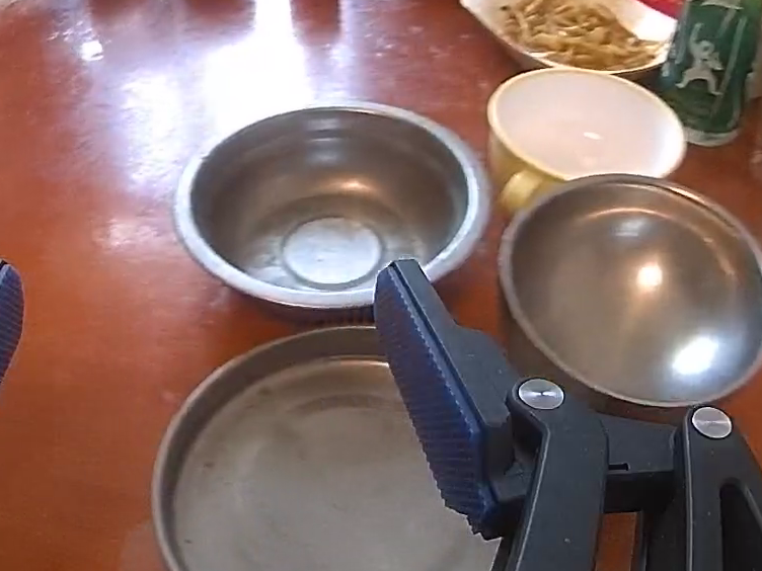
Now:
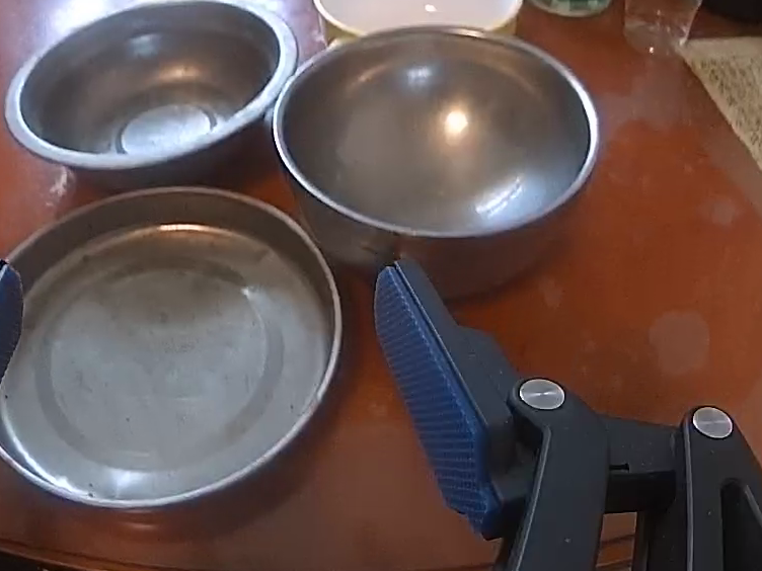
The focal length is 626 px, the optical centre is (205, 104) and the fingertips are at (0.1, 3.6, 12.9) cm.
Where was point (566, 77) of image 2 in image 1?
[749, 242]
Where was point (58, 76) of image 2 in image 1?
[226, 178]
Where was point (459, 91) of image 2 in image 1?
[656, 248]
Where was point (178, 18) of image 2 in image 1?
[360, 129]
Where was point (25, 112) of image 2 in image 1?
[196, 218]
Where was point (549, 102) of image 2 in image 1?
[732, 265]
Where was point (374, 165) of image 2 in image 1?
[579, 320]
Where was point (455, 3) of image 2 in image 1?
[617, 134]
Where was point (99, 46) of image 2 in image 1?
[272, 148]
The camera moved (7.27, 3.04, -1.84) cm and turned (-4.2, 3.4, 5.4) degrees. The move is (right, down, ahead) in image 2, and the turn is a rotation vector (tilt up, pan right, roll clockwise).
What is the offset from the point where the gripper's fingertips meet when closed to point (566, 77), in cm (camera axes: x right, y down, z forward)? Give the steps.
In image 1: (749, 242)
Lens distortion: too large to triangulate
Depth by eye ≈ 21.1 cm
Right of the camera ≈ 13.9 cm
Down from the camera ≈ -1.0 cm
Offset = (right, down, depth) - fingertips = (13.9, -1.0, 21.1) - (0.1, 3.6, 12.9) = (13.8, -4.6, 8.2) cm
Is that point where the fingertips would close? no
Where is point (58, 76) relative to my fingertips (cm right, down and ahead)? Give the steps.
In image 1: (226, 178)
Lens distortion: small
Corrected for the turn = (226, 178) rotated by (4.2, -3.4, -5.4) degrees = (194, 131)
Parallax in x = 194 - 58 = 136 px
Pixels from centre = 194 - 205 = -11 px
Depth = (focal length * move right - pixels from centre * move ahead) / parallax = (626 * 7.27 - (-11) * (-1.84)) / 136 = (4551.02 - 20.24) / 136 = 4530.78 / 136 = 33.3 cm
Right of the camera ≈ -8.0 cm
Down from the camera ≈ -1.5 cm
Offset = (right, down, depth) - fingertips = (-8.0, -1.5, 33.3) - (0.1, 3.6, 12.9) = (-8.1, -5.1, 20.4) cm
Is that point where the fingertips would close? no
